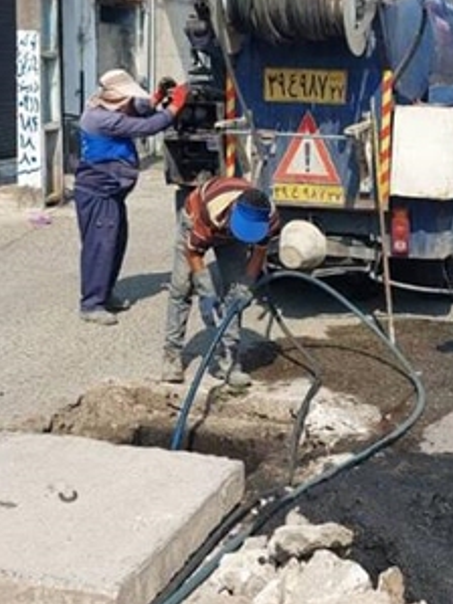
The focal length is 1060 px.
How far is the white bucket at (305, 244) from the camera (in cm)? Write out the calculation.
Edge pixels: (302, 219), (302, 270)
Real size ≈ 29.8 cm
Size in pixels = 270 − 219 = 51 px
Depth = focal length × real size / size in pixels = 1060 × 29.8 / 51 = 619.4 cm
